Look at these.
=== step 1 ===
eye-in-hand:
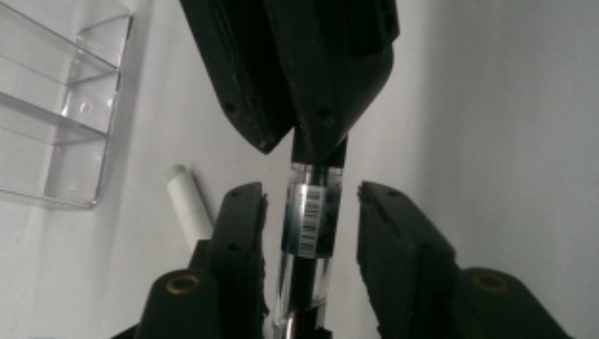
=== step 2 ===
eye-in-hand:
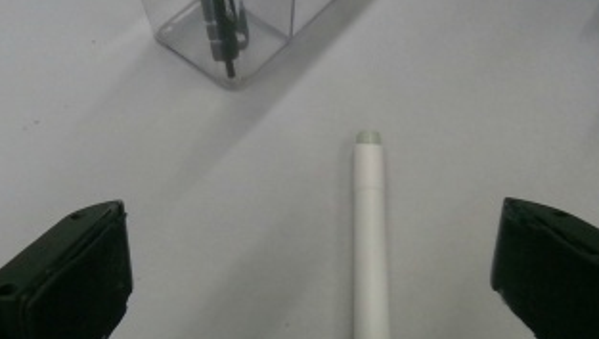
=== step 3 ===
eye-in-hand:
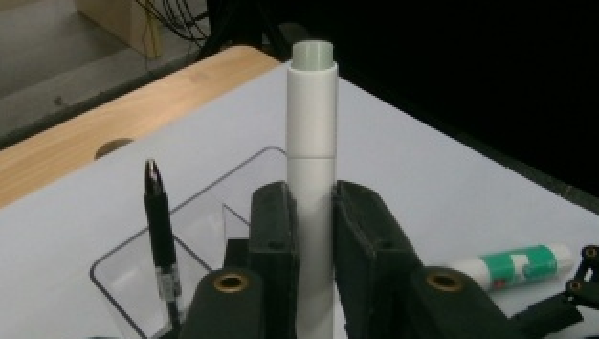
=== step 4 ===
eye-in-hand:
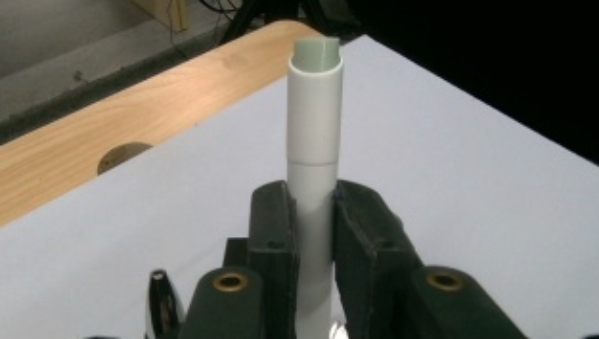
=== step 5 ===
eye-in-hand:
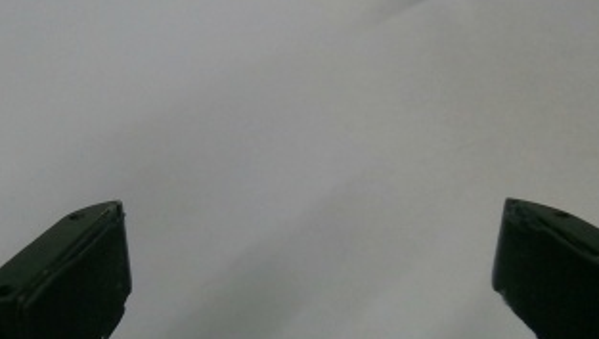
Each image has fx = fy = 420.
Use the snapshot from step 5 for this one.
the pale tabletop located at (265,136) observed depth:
0.18 metres.
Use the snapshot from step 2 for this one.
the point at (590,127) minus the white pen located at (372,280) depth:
0.05 metres.
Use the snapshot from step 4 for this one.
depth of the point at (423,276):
0.07 metres.
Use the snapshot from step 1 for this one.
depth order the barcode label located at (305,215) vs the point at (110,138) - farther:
The point at (110,138).
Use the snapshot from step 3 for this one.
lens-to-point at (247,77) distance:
0.52 metres.
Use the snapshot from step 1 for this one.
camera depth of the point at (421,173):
0.15 metres.
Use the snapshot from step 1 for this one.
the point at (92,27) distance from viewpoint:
0.24 metres.
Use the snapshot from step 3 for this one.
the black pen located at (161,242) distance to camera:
0.20 metres.
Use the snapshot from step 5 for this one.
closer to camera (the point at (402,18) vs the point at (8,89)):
The point at (8,89).
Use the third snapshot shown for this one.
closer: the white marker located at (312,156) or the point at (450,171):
The white marker located at (312,156).
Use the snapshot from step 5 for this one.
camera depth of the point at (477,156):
0.19 metres.
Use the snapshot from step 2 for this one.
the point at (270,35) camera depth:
0.22 metres.
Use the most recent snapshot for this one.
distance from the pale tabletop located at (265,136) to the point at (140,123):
0.06 metres.
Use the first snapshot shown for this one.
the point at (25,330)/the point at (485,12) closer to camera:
The point at (485,12).
